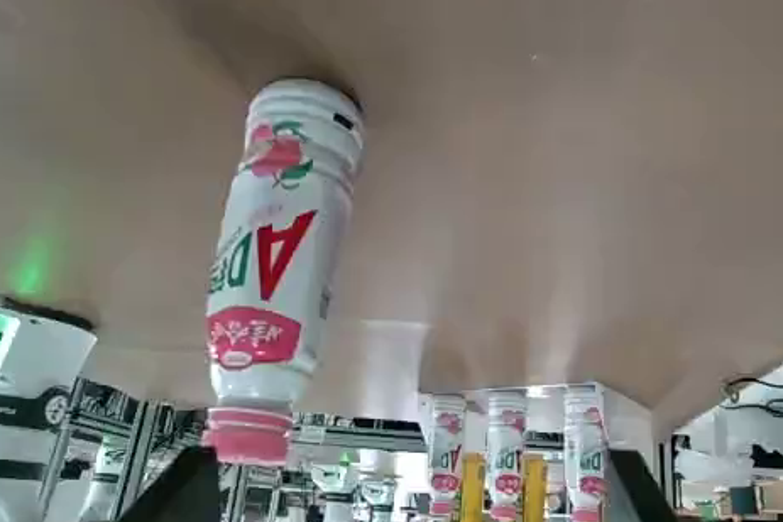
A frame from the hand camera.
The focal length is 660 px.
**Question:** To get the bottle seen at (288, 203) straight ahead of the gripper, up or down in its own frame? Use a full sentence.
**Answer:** To aim directly at the bottle seen at (288, 203), the end effector must shift, in its own frame, up.

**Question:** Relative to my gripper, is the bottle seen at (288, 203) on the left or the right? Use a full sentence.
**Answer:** In this image, the bottle seen at (288, 203) sits on the gripper's left.

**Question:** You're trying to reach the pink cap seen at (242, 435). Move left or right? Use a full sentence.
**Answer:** To line up with the pink cap seen at (242, 435), the gripper must shift left.

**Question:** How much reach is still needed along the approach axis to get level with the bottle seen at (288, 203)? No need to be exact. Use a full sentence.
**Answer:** The forward distance from the fingertips along the approach axis to the bottle seen at (288, 203) is 18 cm.

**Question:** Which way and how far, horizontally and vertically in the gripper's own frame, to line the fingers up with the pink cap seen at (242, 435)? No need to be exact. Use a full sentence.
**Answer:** The in-plane displacement from the gripper axis to the pink cap seen at (242, 435) amounts to 9 cm to the left and 5 cm down.

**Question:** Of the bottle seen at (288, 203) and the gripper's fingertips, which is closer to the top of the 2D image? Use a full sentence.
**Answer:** The bottle seen at (288, 203) is closer to the top edge than the gripper's fingertips.

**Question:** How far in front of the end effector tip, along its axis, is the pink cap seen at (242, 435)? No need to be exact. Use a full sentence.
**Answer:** The forward offset of the pink cap seen at (242, 435) from the gripper's fingertips along the tool axis is 14 cm.

